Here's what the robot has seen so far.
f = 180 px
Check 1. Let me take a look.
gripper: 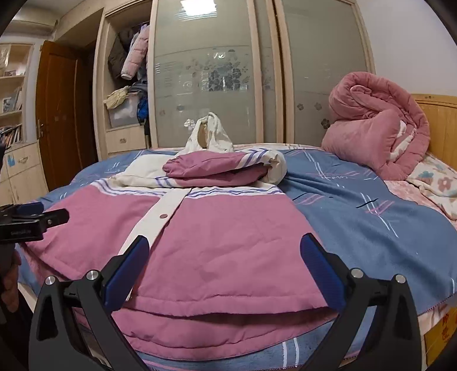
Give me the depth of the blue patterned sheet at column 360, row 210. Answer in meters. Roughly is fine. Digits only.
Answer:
0.28
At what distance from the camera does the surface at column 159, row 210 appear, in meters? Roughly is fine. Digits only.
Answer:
0.32
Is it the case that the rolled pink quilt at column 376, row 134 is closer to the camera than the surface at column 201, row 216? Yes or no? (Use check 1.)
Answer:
No.
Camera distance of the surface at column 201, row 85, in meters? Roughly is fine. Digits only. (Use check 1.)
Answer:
1.08
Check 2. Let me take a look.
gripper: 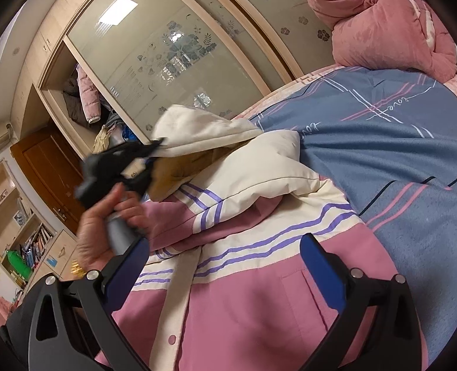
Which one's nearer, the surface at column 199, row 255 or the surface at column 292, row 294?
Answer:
surface at column 292, row 294
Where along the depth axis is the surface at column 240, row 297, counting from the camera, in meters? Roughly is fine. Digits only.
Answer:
0.15
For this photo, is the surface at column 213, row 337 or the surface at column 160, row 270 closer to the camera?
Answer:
surface at column 213, row 337
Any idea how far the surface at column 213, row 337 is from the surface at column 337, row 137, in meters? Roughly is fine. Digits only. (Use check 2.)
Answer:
0.33
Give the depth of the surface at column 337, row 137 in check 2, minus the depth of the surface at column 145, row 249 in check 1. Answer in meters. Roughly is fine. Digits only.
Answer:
0.16
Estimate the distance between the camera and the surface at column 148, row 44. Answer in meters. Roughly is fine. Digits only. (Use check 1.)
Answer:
0.95
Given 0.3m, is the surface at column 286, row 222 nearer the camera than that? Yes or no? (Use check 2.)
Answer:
Yes.
